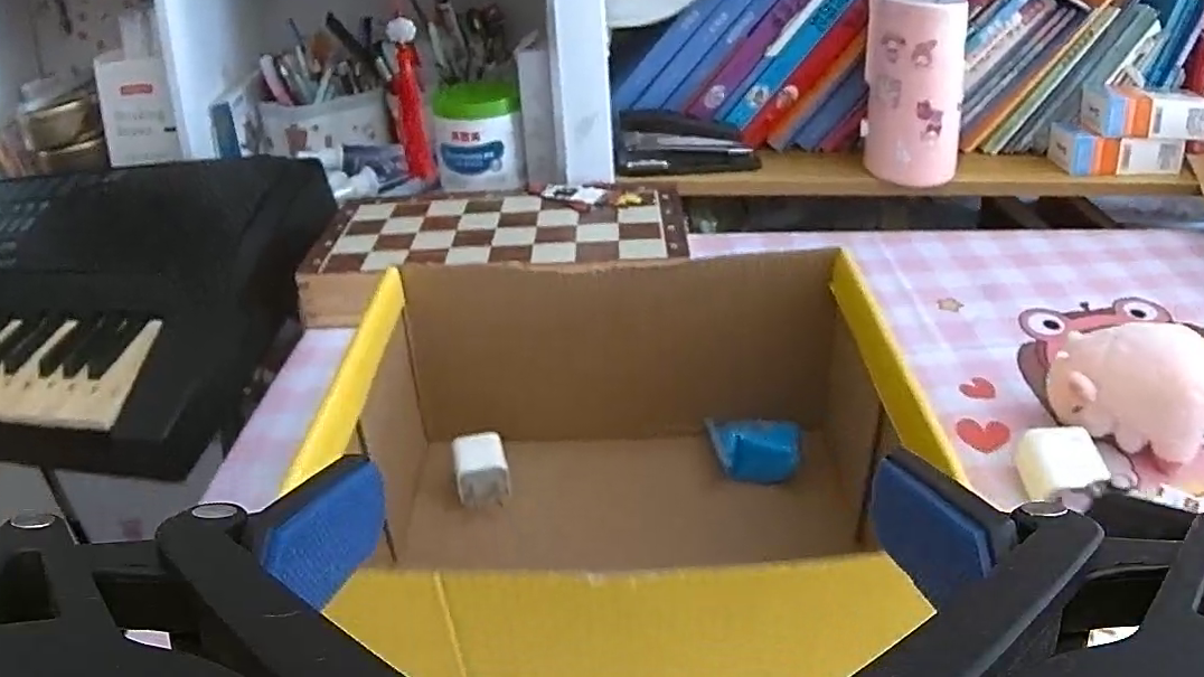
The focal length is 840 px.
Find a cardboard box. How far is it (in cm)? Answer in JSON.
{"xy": [897, 385], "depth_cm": 32.4}
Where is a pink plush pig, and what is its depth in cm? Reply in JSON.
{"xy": [1138, 385], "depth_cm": 40.3}
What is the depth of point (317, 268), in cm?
57.9
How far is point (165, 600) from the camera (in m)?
0.079
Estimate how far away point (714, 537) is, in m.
0.398
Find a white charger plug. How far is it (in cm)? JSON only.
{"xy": [480, 469], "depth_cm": 41.1}
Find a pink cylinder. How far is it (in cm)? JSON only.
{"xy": [914, 81], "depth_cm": 66.4}
